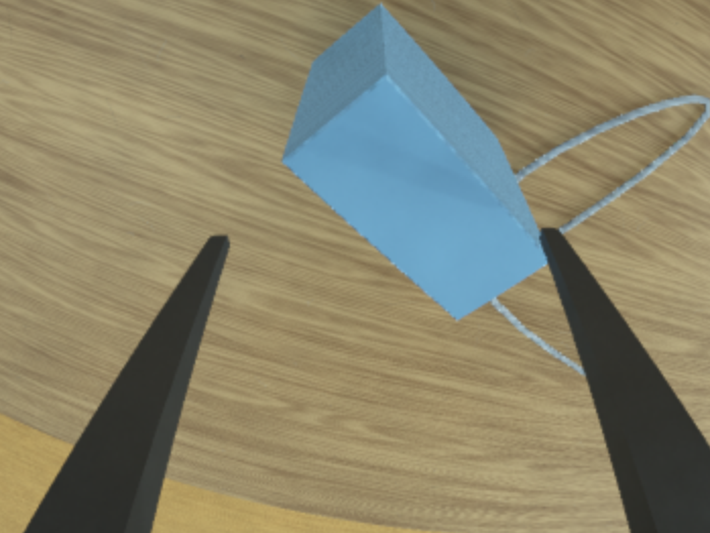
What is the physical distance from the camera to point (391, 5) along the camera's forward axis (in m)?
0.195

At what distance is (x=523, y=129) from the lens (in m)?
0.228

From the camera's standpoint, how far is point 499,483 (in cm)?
43.1

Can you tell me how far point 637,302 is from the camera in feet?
0.972

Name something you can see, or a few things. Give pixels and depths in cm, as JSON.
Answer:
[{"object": "box", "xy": [411, 167], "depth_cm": 14.2}]

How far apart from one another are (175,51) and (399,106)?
12.8cm

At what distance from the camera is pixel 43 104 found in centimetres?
22.5

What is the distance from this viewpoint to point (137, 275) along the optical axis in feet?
0.951

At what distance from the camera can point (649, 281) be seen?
0.286m

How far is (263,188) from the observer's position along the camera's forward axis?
0.251 meters

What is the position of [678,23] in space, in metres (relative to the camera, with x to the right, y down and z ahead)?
(0.144, -0.101, 0.191)

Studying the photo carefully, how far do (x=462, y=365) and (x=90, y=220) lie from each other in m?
0.231

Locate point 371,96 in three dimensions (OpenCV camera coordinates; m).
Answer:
(0.004, -0.042, 0.129)

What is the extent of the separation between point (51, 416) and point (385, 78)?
41.7 centimetres
